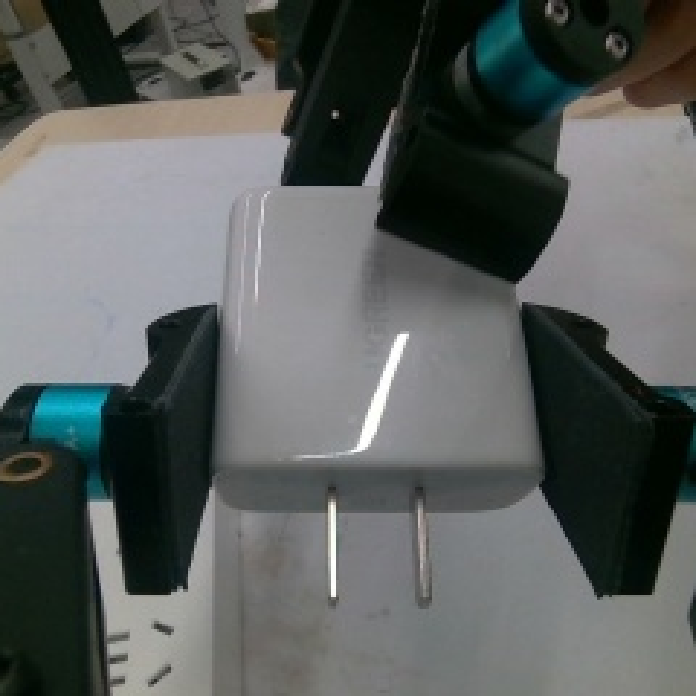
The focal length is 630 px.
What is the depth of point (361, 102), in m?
0.160
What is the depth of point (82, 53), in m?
1.309
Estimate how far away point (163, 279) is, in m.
0.372
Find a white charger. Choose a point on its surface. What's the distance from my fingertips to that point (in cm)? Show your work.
Where the fingertips would meet: at (367, 389), depth ≈ 11.4 cm
White charger: at (375, 401), depth ≈ 9.1 cm
Ahead = object depth − fingertip depth = 9.1 − 11.4 = -2.3 cm
Right of the fingertips ≈ -0.1 cm
Down from the fingertips ≈ 0.0 cm
Straight-line distance = √(ahead² + right² + down²) = √((-2.3)² + (-0.1)² + 0.0²) = 2.3 cm
